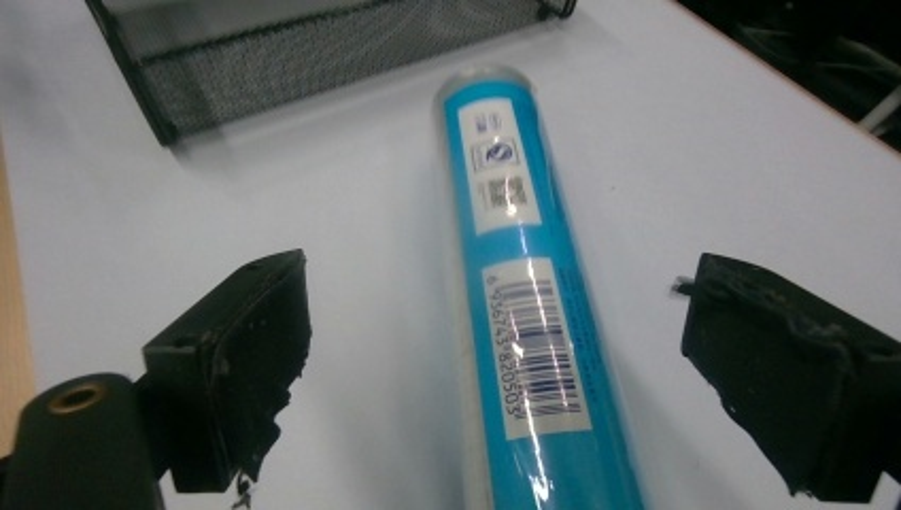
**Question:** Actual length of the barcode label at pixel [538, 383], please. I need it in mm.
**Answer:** The maximum extent of the barcode label at pixel [538, 383] is roughly 59 mm.

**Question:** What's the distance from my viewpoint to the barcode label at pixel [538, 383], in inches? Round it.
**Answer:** From where the picture was taken, the barcode label at pixel [538, 383] is about 6 in away.

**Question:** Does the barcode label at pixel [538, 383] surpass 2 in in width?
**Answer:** no

